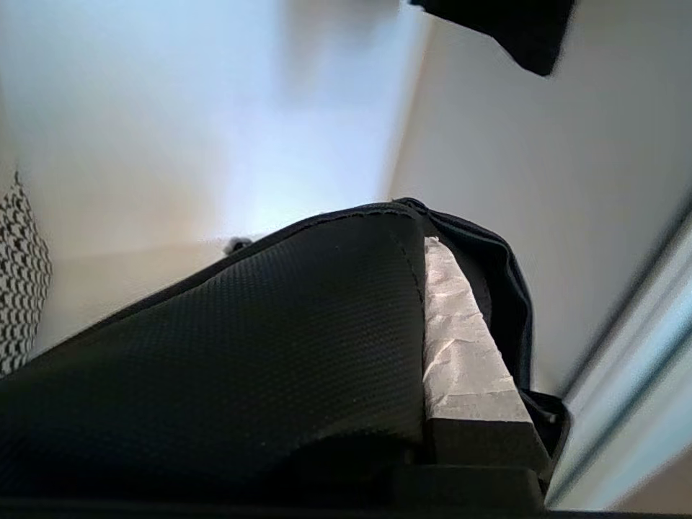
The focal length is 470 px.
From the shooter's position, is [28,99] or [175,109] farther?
[175,109]

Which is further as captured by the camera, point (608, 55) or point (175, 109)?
point (175, 109)

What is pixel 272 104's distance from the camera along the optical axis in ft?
2.406

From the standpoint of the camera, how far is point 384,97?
32.50 inches

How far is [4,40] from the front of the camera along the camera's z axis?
534 millimetres

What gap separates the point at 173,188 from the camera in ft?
2.433

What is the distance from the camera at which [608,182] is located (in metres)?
0.599

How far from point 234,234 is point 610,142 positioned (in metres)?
0.601

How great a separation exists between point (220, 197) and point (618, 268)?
605 mm

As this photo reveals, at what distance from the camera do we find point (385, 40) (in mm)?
755

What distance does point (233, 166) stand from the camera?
2.513 feet

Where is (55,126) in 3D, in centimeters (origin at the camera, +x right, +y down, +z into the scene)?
(-37.0, -16.9, 60.3)

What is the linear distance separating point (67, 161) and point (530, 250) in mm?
686

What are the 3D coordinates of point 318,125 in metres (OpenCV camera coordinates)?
(-0.046, -0.225, 0.794)

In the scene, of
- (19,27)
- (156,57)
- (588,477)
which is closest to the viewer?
(19,27)

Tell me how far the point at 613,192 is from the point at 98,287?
764 mm

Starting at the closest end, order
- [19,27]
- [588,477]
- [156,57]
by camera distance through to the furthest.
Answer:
[19,27] → [156,57] → [588,477]

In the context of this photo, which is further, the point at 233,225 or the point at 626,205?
the point at 233,225

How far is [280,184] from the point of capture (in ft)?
2.689

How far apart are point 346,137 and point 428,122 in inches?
6.25

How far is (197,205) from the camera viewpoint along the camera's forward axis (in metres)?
0.781

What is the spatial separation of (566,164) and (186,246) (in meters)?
0.623

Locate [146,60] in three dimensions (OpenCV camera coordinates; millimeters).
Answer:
(-257, -256, 611)
